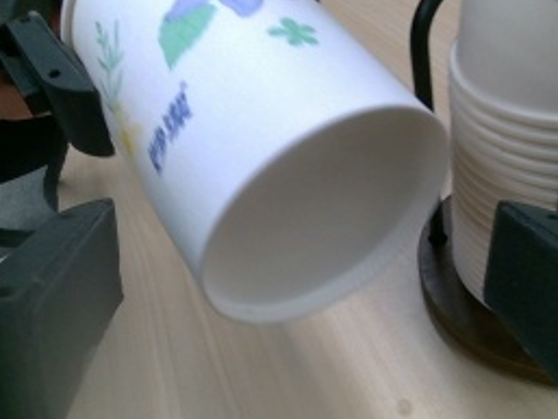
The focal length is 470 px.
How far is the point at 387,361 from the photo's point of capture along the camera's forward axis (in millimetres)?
204

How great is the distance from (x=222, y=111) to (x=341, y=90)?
2.0 centimetres

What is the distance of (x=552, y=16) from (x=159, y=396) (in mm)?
211

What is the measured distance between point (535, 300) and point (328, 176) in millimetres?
42

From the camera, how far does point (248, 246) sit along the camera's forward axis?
0.086 metres

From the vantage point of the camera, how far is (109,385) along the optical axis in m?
0.234

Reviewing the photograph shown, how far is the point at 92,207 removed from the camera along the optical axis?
0.090 meters

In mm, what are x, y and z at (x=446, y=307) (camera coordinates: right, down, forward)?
(69, 41, 201)

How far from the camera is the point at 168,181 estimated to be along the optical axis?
3.33 inches

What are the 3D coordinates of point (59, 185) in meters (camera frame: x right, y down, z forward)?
(-0.176, -0.019, 0.370)

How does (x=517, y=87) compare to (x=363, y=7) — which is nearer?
(x=517, y=87)

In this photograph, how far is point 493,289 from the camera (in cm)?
9.7

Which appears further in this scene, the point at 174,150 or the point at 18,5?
the point at 18,5

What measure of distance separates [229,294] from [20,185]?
174.6cm

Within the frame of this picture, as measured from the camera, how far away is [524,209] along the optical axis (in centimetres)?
9.0

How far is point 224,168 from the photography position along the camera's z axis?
76 mm

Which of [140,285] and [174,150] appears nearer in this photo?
[174,150]

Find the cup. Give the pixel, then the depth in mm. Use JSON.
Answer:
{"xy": [268, 120], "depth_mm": 75}
